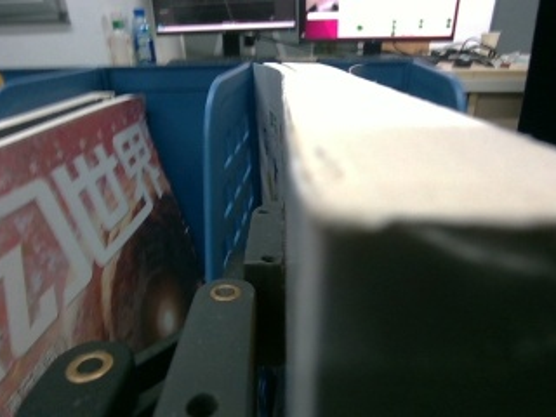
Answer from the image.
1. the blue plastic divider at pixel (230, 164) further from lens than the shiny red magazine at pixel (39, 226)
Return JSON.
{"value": true}
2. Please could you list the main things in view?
In view are a blue organiser, a red-covered magazine, a thick white-edged item, dark gripper parts, monitors and bottles.
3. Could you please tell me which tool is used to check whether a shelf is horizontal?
A spirit level
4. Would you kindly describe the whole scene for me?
Dark gripper parts with brass-coloured inserts reach towards a plastic organiser holding printed items, including one with a red cover and large pale Chinese characters. A thick, blurry white-edged item fills much of the right side. Behind the organiser are monitors that are switched on, some bottles and a cluttered desk.
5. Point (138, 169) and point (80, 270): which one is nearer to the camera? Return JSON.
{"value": "point (80, 270)"}
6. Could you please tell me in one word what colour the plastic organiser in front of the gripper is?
Blue
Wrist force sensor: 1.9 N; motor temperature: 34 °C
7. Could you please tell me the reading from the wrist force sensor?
The wrist force sensor reads 1.9 N.
